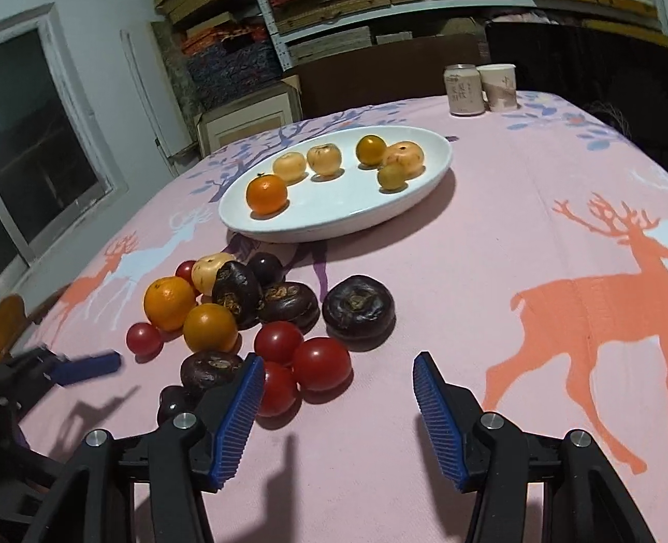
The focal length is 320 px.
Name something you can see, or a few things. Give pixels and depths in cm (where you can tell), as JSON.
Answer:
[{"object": "can", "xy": [465, 90], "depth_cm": 44.5}, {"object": "window", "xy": [17, 143]}, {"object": "paper cup", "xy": [500, 86], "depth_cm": 42.6}, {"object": "white oval plate", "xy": [338, 216]}]

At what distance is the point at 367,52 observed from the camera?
45.37 inches

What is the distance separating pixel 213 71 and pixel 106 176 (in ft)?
2.703

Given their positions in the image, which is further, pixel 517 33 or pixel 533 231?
pixel 517 33

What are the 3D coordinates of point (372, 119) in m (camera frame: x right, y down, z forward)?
(0.074, -0.296, 0.570)

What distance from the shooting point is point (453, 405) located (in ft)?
0.275

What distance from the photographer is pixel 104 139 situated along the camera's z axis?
1.128 metres

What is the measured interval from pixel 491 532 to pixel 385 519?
8.7 cm

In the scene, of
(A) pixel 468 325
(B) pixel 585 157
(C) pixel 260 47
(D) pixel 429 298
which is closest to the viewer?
(A) pixel 468 325

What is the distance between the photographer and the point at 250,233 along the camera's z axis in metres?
0.262

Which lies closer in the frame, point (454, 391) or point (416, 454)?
point (454, 391)

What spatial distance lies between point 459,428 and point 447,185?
274 mm

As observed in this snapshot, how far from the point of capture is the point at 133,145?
128.3 centimetres

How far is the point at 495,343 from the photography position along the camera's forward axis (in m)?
0.156

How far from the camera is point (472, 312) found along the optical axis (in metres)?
0.178

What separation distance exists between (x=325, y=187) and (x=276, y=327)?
22.0 cm

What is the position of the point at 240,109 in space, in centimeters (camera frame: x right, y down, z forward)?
(-48.1, -82.4, 142.9)

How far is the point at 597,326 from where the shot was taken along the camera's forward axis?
0.446 feet
